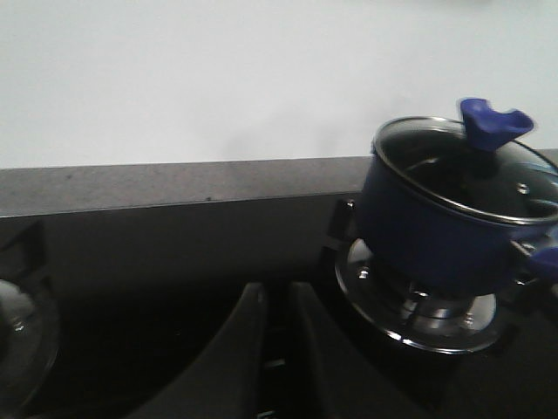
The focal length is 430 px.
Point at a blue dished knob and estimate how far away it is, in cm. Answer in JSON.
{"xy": [491, 128], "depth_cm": 33.8}
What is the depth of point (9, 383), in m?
0.30
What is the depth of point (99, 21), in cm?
45.3
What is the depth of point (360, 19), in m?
0.55
